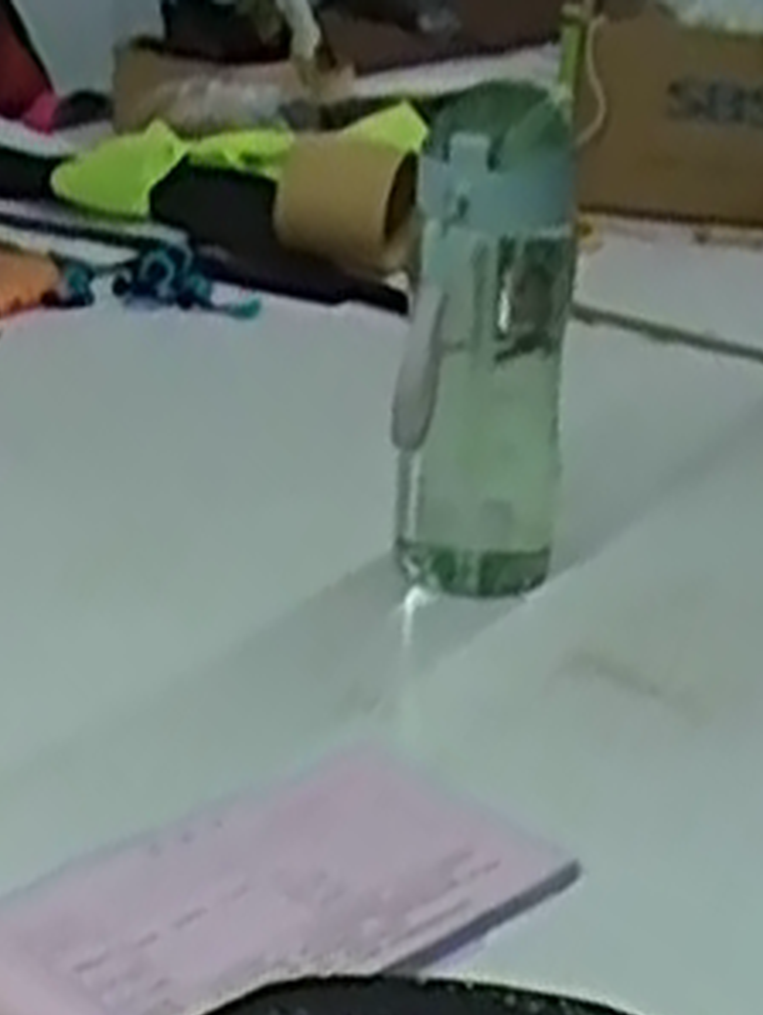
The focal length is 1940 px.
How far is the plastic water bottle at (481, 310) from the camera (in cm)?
83.9
